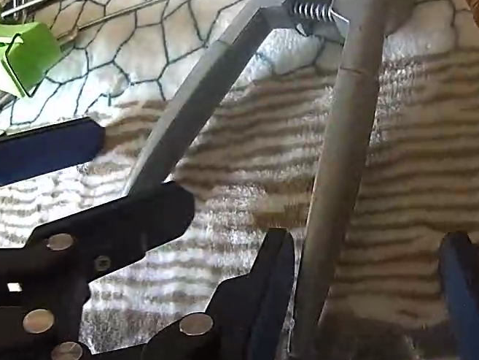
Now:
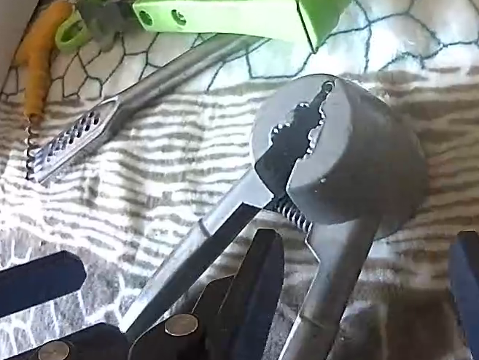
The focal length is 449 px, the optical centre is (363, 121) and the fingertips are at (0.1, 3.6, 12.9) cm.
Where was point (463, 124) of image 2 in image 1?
[123, 157]
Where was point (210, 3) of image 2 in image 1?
out of view
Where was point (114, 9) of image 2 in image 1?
out of view
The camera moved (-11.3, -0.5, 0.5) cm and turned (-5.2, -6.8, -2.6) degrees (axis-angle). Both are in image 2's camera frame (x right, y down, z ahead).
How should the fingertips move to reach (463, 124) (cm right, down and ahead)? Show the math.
Same point in image 1: (123, 157)
Lens distortion: too large to triangulate
Depth by eye ≈ 16.6 cm
Right of the camera = (x - centre x) × depth / focal length = (463 - 363) × 16.6 / 449 = 3.7 cm
Down from the camera = (y - centre y) × depth / focal length = (124 - 121) × 16.6 / 449 = 0.1 cm
Offset = (right, down, depth) - fingertips = (3.7, 0.1, 16.6) - (0.1, 3.6, 12.9) = (3.6, -3.5, 3.7) cm
Between the fingers? no
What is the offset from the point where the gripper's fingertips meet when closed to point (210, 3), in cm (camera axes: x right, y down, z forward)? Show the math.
Same point in image 1: out of view, so can't triangulate
Depth by eye ≈ 18.0 cm
Right of the camera ≈ -6.6 cm
Down from the camera ≈ -5.0 cm
Offset = (right, down, depth) - fingertips = (-6.6, -5.0, 18.0) - (0.1, 3.6, 12.9) = (-6.7, -8.6, 5.1) cm
Between the fingers? no
